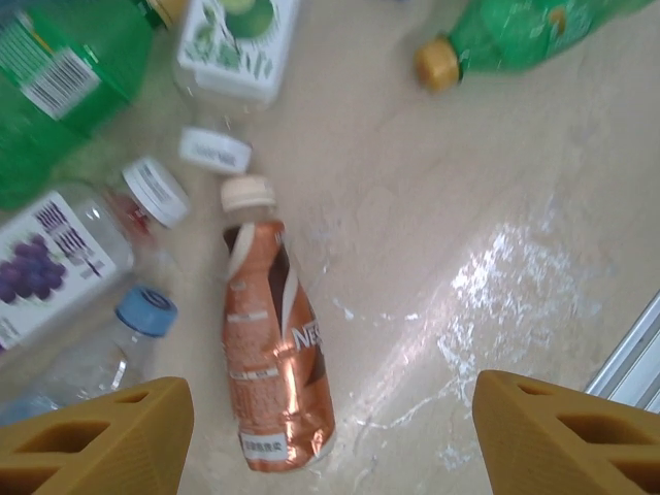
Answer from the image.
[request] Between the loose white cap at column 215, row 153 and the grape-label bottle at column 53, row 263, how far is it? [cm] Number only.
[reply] 10.5
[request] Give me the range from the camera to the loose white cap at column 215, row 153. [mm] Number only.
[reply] 219
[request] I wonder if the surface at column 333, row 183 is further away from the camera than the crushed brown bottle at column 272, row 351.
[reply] yes
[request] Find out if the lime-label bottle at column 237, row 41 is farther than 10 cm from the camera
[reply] yes
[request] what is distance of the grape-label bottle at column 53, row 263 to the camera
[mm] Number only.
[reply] 214
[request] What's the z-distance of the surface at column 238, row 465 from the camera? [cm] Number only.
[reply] 27.1
